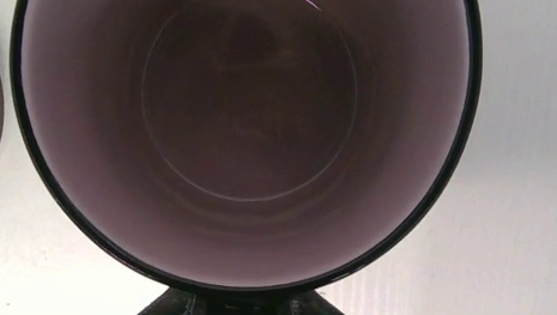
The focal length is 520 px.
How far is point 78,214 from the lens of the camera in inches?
3.82

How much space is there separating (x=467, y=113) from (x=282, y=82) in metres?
0.07

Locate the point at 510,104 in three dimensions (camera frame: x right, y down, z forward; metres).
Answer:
(0.093, -0.021, 0.214)

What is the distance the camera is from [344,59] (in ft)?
0.52

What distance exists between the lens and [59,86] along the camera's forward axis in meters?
0.11

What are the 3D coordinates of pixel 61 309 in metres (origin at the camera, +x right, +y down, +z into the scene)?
(-0.092, 0.064, 0.208)

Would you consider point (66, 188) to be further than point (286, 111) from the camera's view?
No

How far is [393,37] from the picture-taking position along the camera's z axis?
128 millimetres

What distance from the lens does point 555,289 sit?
0.746ft

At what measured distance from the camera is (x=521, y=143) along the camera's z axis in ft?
0.71

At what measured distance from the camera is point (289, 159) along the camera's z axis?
161 mm

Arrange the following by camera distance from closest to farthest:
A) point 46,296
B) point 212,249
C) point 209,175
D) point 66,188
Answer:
point 66,188
point 212,249
point 209,175
point 46,296

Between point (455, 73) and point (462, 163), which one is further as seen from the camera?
point (462, 163)

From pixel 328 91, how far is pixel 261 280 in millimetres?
76

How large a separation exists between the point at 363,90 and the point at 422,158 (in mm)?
47

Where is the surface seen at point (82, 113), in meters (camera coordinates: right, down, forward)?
(-0.045, -0.010, 0.116)

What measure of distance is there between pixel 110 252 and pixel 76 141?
0.091ft

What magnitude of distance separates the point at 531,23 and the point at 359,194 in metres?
0.13

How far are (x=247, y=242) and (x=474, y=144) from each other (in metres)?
0.13

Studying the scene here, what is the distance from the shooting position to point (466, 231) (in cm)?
22.0

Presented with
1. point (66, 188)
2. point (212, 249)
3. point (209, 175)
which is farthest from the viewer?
point (209, 175)

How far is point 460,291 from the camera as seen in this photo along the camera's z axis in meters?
0.22
